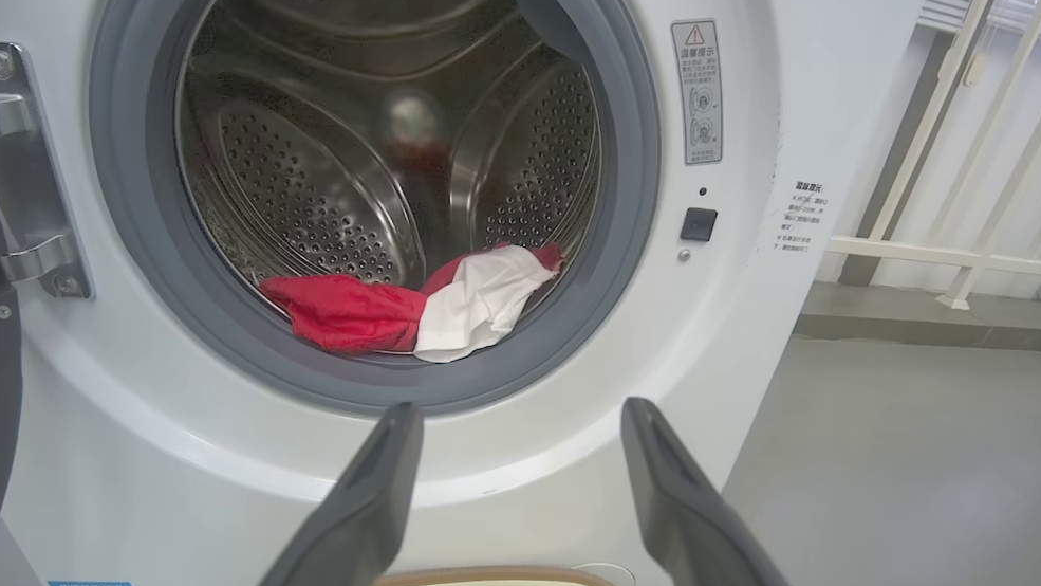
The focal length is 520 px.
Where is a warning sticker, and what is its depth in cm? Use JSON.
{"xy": [695, 32], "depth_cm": 28.6}
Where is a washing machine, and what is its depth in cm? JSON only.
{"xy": [155, 132], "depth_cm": 28.6}
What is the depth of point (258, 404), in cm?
37.1
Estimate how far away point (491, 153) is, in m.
0.627
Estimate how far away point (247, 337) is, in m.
0.350
